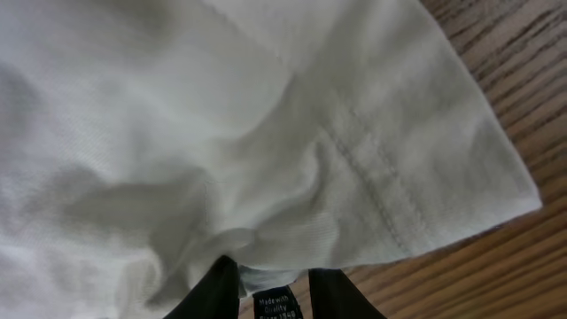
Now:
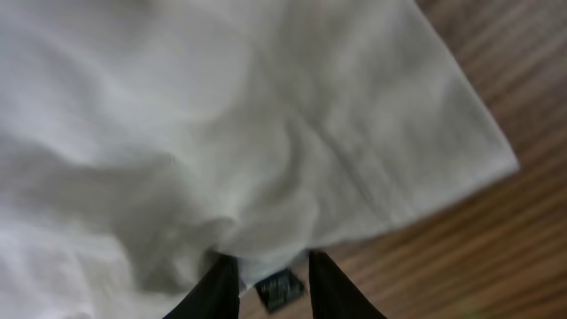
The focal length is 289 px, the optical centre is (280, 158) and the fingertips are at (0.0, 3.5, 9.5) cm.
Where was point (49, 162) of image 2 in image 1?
[84, 180]
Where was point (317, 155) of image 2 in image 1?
[344, 181]
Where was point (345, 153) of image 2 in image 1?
[371, 182]
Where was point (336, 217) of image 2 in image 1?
[356, 242]
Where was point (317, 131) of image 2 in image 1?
[346, 158]
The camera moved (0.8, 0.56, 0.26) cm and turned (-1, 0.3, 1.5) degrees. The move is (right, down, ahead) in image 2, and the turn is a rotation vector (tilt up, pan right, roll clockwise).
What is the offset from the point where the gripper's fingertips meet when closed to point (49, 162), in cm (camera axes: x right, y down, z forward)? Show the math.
In image 1: (84, 180)
Lens distortion: small
Corrected for the turn = (84, 180) rotated by (1, -0.3, -1.5) degrees = (83, 180)
Shift in x = 83 - 49 = 34 px
Pixels from centre = 83 - 280 = -197 px
Depth = (focal length × move right - pixels from centre × move ahead) / shift = (289 × 0.8 - (-197) × 0.26) / 34 = (231.2 - (-51.22)) / 34 = 282.42 / 34 = 8.3 cm
Right of the camera = (x - centre x) × depth / focal length = (49 - 280) × 8.3 / 289 = -6.6 cm
Down from the camera = (y - centre y) × depth / focal length = (162 - 158) × 8.3 / 289 = 0.1 cm
From the fingertips = (right, down, depth) - fingertips = (-6.6, 0.1, 8.3) - (0.0, 3.5, 9.5) = (-6.6, -3.4, -1.2) cm
Between the fingers? no
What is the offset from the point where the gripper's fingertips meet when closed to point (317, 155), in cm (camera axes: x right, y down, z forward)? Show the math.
In image 1: (344, 181)
Lens distortion: small
Corrected for the turn = (344, 181) rotated by (1, -0.3, -1.5) degrees = (343, 174)
Shift in x = 343 - 317 = 26 px
Pixels from centre = 343 - 280 = 63 px
Depth = (focal length × move right - pixels from centre × move ahead) / shift = (289 × 0.8 - 63 × 0.26) / 26 = (231.2 - 16.38) / 26 = 214.82 / 26 = 8.3 cm
Right of the camera = (x - centre x) × depth / focal length = (317 - 280) × 8.3 / 289 = 1.1 cm
Down from the camera = (y - centre y) × depth / focal length = (155 - 158) × 8.3 / 289 = -0.1 cm
From the fingertips = (right, down, depth) - fingertips = (1.1, -0.1, 8.3) - (0.0, 3.5, 9.5) = (1.1, -3.6, -1.2) cm
Between the fingers? no
